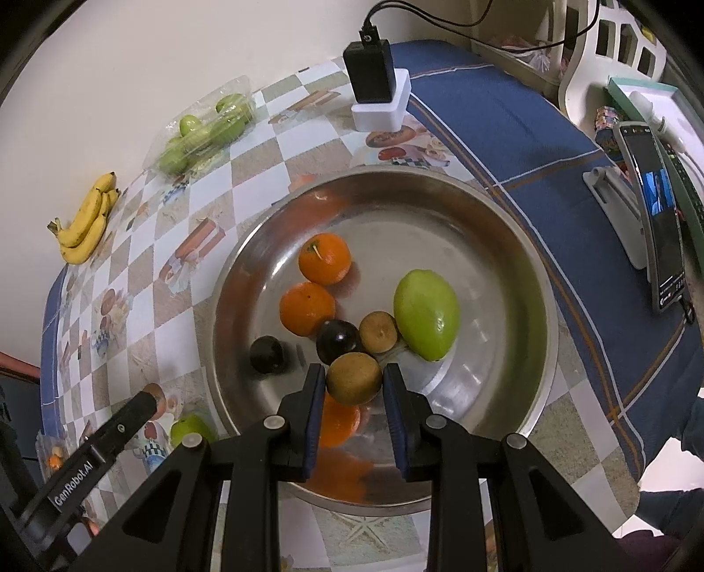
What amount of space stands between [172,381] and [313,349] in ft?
0.505

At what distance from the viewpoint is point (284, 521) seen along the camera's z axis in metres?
0.150

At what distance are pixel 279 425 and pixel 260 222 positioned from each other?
163 mm

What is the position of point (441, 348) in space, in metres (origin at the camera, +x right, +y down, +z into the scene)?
(0.050, 0.026, 0.143)

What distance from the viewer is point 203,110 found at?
0.311 metres

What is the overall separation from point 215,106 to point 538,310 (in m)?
0.501

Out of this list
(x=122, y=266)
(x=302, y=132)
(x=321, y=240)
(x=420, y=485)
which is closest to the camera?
(x=420, y=485)

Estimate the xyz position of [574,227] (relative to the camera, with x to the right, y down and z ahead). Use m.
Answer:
(0.193, -0.064, 0.166)

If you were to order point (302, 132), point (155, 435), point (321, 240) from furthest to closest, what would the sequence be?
point (302, 132) → point (155, 435) → point (321, 240)

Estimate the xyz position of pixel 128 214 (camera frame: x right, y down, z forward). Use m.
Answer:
(-0.397, -0.158, 0.340)

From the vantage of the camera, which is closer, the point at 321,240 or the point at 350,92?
the point at 321,240

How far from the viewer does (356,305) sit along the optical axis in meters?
0.192

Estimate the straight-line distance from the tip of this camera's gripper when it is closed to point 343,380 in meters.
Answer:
0.013

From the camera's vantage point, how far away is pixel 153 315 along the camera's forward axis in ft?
0.799

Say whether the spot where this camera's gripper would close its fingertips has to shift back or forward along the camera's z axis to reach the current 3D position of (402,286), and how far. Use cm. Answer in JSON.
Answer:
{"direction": "forward", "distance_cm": 2.5}

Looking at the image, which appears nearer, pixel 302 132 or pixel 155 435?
pixel 155 435

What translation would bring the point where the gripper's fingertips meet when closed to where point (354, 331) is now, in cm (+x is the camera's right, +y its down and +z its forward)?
(0.1, -2.0, 2.6)

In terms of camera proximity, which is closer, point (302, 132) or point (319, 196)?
point (319, 196)

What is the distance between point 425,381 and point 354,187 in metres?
0.150

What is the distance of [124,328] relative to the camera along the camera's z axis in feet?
0.834

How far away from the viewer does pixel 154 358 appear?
0.227 meters

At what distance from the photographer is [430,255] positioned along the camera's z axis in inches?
7.42

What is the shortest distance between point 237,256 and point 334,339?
0.105m

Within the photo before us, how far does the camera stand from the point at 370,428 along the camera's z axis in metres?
0.164

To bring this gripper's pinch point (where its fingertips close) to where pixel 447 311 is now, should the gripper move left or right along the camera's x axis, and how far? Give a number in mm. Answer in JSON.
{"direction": "right", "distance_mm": 52}

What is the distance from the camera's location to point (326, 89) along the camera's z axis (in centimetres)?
29.8
